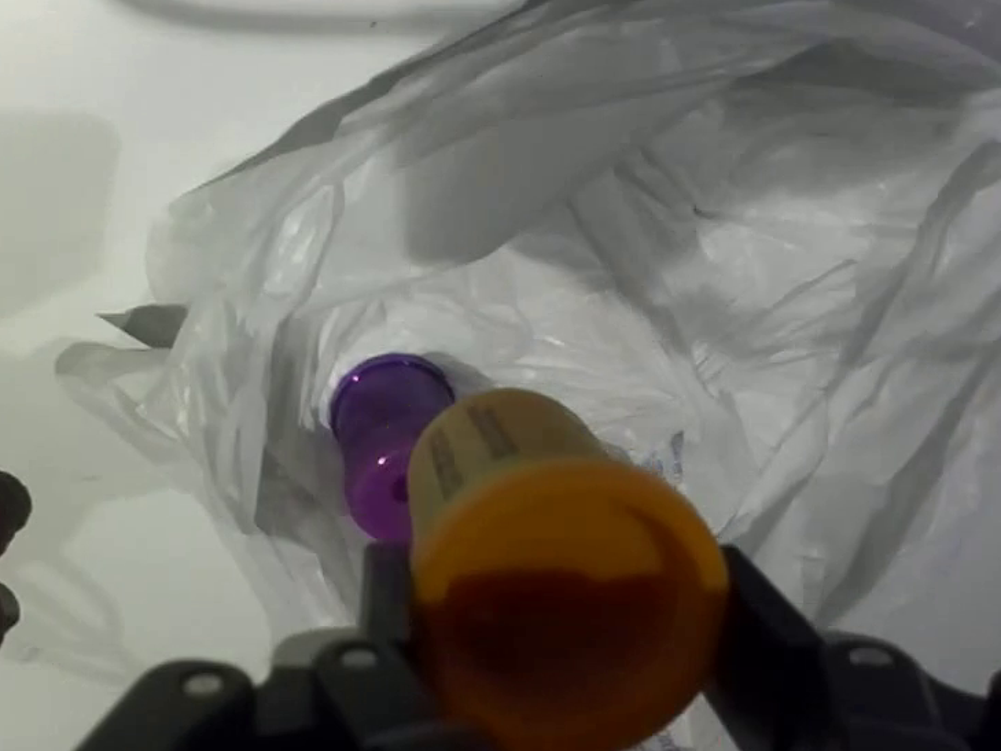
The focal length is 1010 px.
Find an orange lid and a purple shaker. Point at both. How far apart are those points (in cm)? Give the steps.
Orange lid: pixel (565, 562), depth ≈ 15.0 cm
Purple shaker: pixel (394, 394), depth ≈ 34.2 cm
Gap across the image ≈ 4.4 cm
Depth gap = 34.2 - 15.0 = 19.2 cm
Total distance = √(gap across the image² + depth gap²) = √(4.4² + 19.2²) = 19.7 cm
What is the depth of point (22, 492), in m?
0.373
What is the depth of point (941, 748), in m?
0.099
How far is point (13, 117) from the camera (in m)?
0.298
